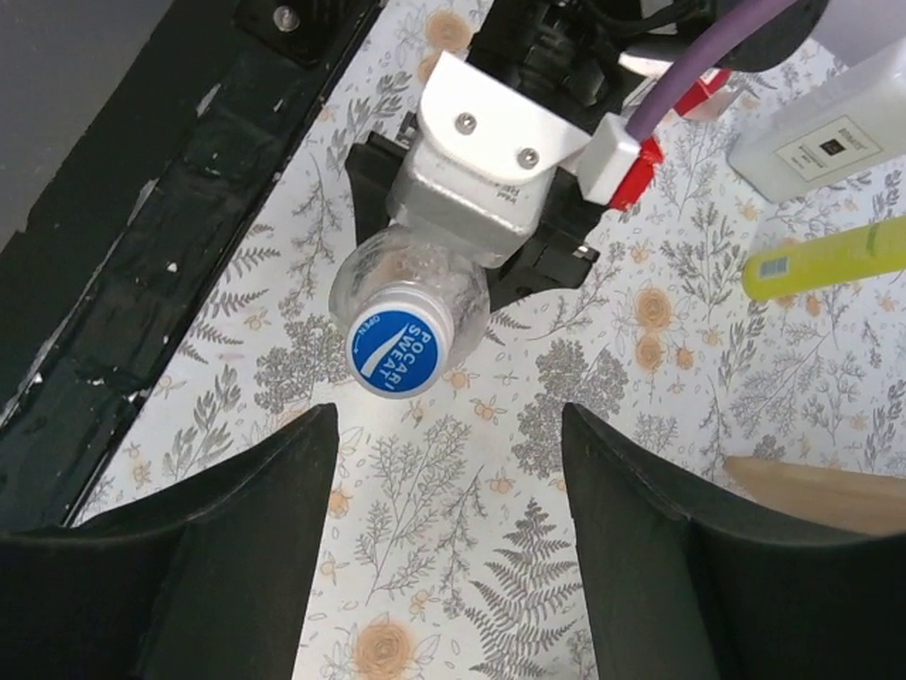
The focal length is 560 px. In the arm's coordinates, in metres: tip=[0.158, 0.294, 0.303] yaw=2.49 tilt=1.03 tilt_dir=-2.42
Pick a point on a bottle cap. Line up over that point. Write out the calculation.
Bottle cap: at (401, 333)
Going straight down, the gripper lands at: (334, 416)
Offset right in the image ≈ -0.013 m (measured in the arm's xy plane; from this camera angle, the point appears right of the landing spot)
Offset up in the image ≈ 0.023 m
Image right, in the arm's axes = (cos(yaw), sin(yaw)) = (cos(2.49), sin(2.49)) = (-0.795, 0.606)
Image up, in the arm's axes = (-sin(yaw), cos(yaw)) = (-0.606, -0.795)
Move = offset right * image right + offset up * image up = -0.013 * (-0.795, 0.606) + 0.023 * (-0.606, -0.795) = (-0.004, -0.026) m
Goal = tip + move = (0.158, 0.294) + (-0.004, -0.026) = (0.154, 0.268) m
Length of the move = sqrt((-0.004)^2 + (-0.026)^2) = 0.026 m
Lined up to begin with (within 0.02 m)? 0.026 >= 0.02, so no
